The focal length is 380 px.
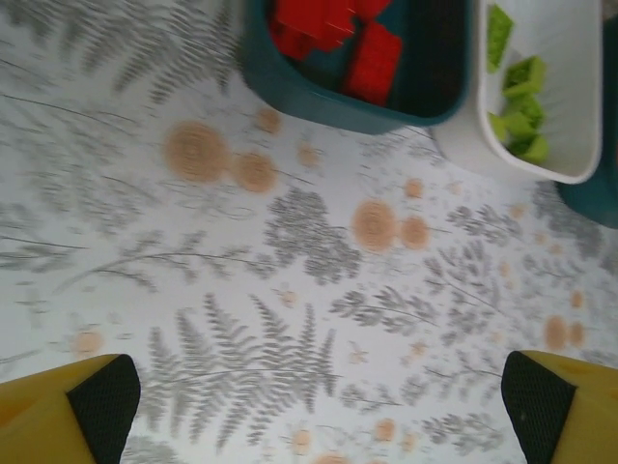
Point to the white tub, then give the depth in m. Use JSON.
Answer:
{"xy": [570, 58], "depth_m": 0.382}

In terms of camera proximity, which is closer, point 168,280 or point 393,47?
point 168,280

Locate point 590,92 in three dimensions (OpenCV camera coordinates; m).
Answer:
(0.268, -0.135, 0.359)

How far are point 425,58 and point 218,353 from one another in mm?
269

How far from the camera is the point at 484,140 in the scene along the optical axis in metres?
0.281

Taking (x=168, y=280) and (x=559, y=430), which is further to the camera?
(x=168, y=280)

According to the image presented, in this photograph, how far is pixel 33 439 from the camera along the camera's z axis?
6.2 cm

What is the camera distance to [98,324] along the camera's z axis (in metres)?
0.214

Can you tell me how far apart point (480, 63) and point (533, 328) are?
27.1 cm

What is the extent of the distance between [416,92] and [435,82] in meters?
0.017

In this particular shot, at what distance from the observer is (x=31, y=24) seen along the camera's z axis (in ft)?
0.685

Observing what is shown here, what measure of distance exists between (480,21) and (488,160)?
0.105 meters

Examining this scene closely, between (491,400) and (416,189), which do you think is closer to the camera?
(416,189)

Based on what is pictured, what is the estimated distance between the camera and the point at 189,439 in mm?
231

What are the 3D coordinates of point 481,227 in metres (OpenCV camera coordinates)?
(0.163, -0.005, 0.361)

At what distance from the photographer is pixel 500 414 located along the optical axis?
356 millimetres

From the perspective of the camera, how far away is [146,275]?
0.743ft

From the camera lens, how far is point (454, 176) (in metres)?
0.349
